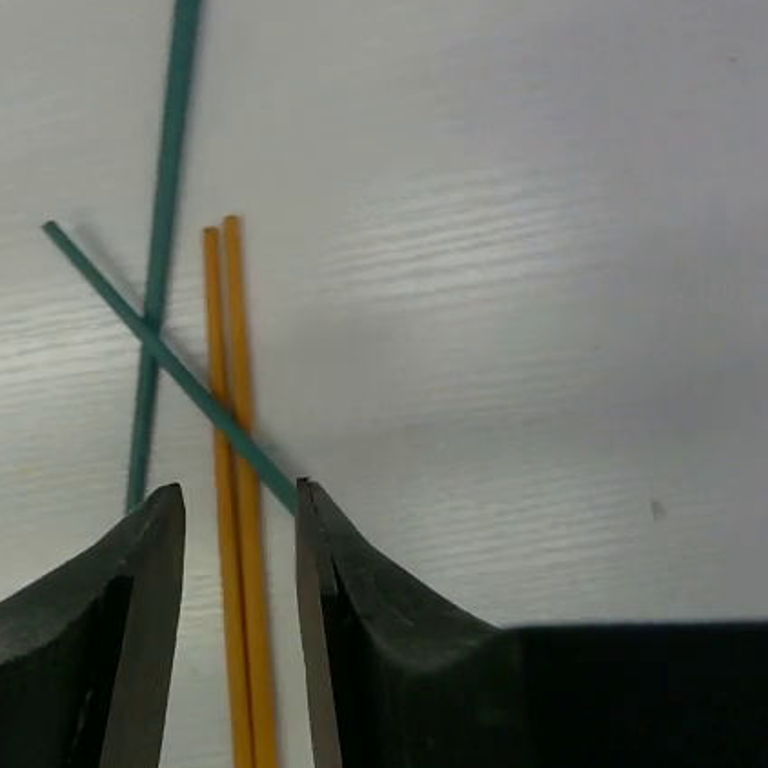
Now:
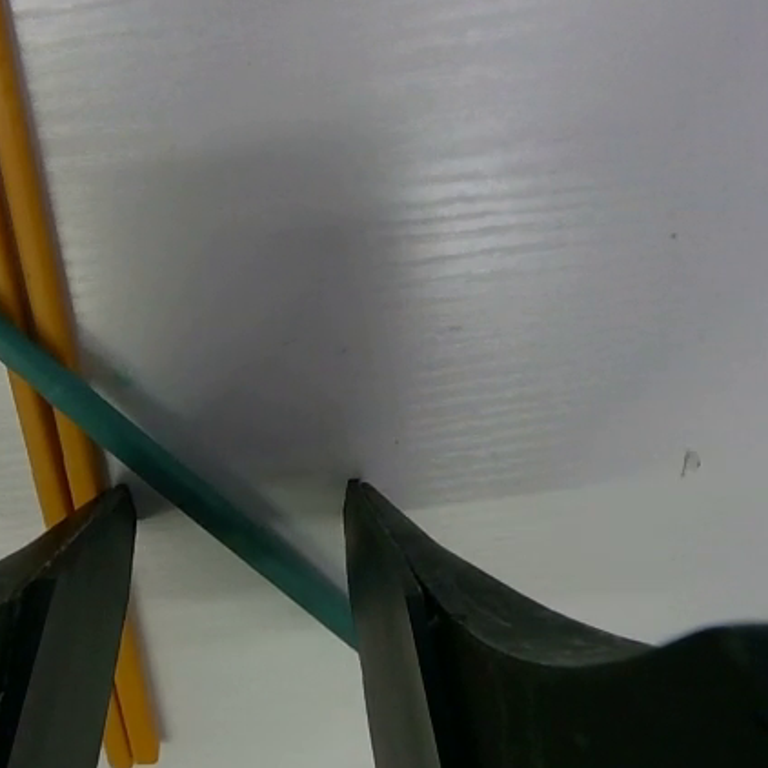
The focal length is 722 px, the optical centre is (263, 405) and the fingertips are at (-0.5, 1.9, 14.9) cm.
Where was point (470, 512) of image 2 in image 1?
[507, 555]
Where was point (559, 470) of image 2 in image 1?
[564, 519]
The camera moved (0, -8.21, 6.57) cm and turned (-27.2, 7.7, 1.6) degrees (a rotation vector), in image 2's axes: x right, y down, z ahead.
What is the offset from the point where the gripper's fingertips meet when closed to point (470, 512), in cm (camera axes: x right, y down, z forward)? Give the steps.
Same point in image 1: (507, 555)
Lens distortion: small
With the camera's turn undone = (507, 555) rotated by (27.2, -7.7, -1.6) degrees = (404, 200)
Parallax in y = 200 − 512 = -312 px
Pixels from centre = 200 − 405 = -205 px
Depth = (focal length × move down − pixels from centre × move ahead) ÷ parallax = (722 × (-8.21) − (-205) × 6.57) ÷ (-312) = (-5927.62 − (-1346.85)) ÷ (-312) = -4580.77 ÷ (-312) = 14.7 cm
Right of the camera = (x − centre x) × depth ÷ focal length = (470 − 263) × 14.7 ÷ 722 = 4.2 cm
Down from the camera = (y − centre y) × depth ÷ focal length = (512 − 405) × 14.7 ÷ 722 = 2.2 cm
Offset = (right, down, depth) − fingertips = (4.2, 2.2, 14.7) − (-0.5, 1.9, 14.9) = (4.7, 0.3, -0.2) cm
Between the fingers? maybe
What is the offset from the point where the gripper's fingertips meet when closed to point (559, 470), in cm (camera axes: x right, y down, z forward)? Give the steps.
Same point in image 1: (564, 519)
Lens distortion: small
With the camera's turn undone = (564, 519) rotated by (27.2, -7.7, -1.6) degrees = (462, 162)
Parallax in y = 162 − 470 = -308 px
Pixels from centre = 162 − 405 = -243 px
Depth = (focal length × move down − pixels from centre × move ahead) ÷ parallax = (722 × (-8.21) − (-243) × 6.57) ÷ (-308) = (-5927.62 − (-1596.51)) ÷ (-308) = -4331.11 ÷ (-308) = 14.1 cm
Right of the camera = (x − centre x) × depth ÷ focal length = (559 − 263) × 14.1 ÷ 722 = 5.8 cm
Down from the camera = (y − centre y) × depth ÷ focal length = (470 − 405) × 14.1 ÷ 722 = 1.3 cm
Offset = (right, down, depth) − fingertips = (5.8, 1.3, 14.1) − (-0.5, 1.9, 14.9) = (6.3, -0.6, -0.8) cm
Between the fingers? no
